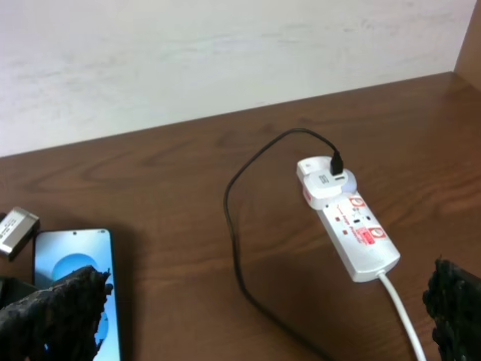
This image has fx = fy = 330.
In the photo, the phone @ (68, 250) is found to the left of the gripper.
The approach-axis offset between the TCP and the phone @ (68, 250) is 20.6 cm.
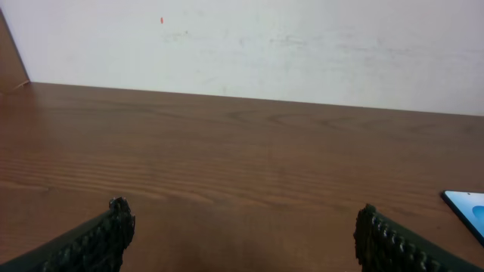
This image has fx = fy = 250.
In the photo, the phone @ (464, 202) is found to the right of the gripper.
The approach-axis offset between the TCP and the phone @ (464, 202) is 19.3 cm.
